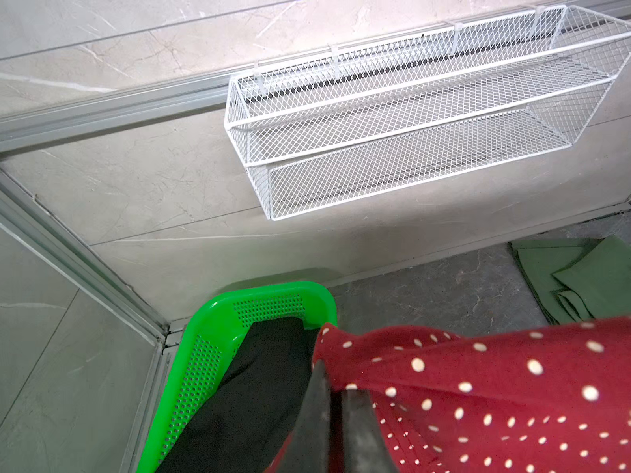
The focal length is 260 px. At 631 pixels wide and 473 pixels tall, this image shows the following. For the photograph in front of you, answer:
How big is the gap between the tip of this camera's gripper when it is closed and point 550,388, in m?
0.068

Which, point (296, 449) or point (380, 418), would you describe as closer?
point (296, 449)

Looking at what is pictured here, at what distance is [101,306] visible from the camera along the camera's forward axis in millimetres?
543

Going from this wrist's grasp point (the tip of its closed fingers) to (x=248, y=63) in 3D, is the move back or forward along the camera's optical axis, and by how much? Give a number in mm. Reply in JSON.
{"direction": "forward", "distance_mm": 236}

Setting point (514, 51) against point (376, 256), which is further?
point (376, 256)

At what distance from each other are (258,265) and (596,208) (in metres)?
0.835

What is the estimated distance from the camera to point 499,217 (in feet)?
1.897

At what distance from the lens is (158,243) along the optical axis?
51.4cm

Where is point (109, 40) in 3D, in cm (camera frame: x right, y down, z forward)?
(-23.0, -20.6, 30.9)

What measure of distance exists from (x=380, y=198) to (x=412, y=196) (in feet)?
0.215

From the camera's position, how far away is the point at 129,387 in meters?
0.566

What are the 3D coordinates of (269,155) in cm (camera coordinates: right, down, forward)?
(-4.8, -8.3, 29.1)

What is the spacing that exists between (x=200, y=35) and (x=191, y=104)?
75 millimetres

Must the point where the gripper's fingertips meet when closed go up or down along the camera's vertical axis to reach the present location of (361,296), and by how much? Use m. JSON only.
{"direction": "down", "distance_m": 0.074}

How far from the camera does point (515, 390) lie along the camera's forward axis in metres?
0.078

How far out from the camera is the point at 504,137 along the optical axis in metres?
0.358

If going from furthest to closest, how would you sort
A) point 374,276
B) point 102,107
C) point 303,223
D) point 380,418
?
1. point 374,276
2. point 303,223
3. point 102,107
4. point 380,418

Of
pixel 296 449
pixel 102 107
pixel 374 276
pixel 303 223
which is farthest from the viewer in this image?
pixel 374 276

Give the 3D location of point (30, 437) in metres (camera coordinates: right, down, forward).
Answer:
(-0.380, 0.252, 0.399)

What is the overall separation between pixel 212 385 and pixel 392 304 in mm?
364

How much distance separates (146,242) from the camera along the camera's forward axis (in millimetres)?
509

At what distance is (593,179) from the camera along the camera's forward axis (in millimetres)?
541

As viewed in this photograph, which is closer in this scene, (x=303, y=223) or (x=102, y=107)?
(x=102, y=107)

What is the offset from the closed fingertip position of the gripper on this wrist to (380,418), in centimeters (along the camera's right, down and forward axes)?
(1.4, 1.0, -0.8)

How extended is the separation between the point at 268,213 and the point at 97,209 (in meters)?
0.306

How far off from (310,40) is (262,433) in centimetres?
52.6

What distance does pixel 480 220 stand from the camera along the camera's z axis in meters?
0.578
